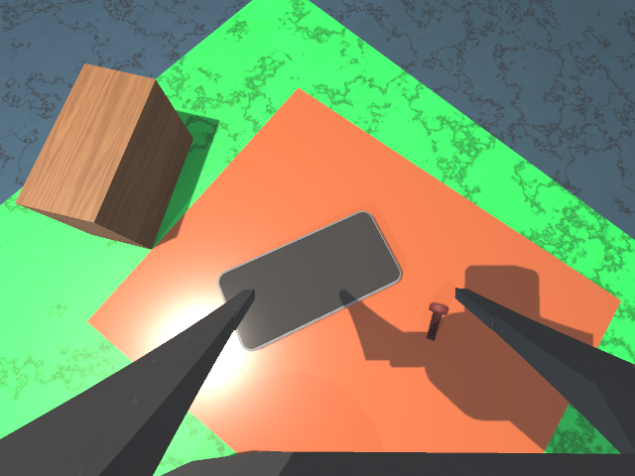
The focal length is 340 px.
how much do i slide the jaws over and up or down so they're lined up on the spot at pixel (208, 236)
left by 12.1 cm, up by 0.3 cm
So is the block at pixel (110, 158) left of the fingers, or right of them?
left
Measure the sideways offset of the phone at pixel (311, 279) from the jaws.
left by 2.6 cm
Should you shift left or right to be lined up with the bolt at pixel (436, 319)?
right
